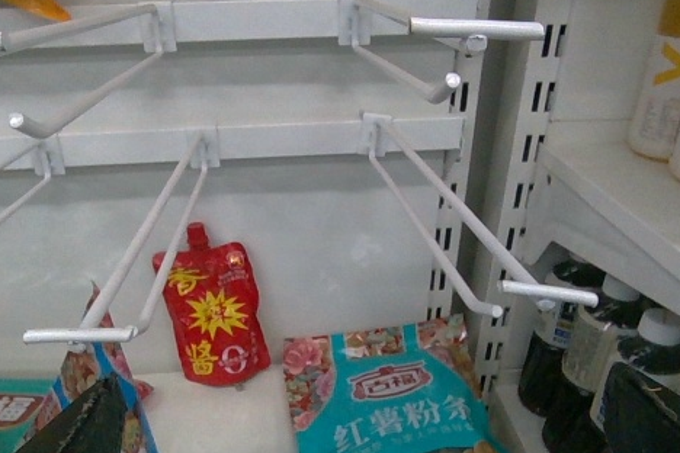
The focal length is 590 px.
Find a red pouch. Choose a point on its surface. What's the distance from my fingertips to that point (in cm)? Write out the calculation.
Where the fingertips would meet: at (356, 405), depth ≈ 10.0 cm
Red pouch: at (212, 294), depth ≈ 58.5 cm
Forward = object depth − fingertip depth = 58.5 − 10.0 = 48.5 cm
Right of the fingertips ≈ -10.1 cm
Down from the fingertips ≈ -0.3 cm
Distance = √(forward² + right² + down²) = √(48.5² + (-10.1)² + (-0.3)²) = 49.5 cm
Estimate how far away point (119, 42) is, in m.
0.435
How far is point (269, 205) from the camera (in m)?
0.554
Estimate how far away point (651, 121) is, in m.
0.493
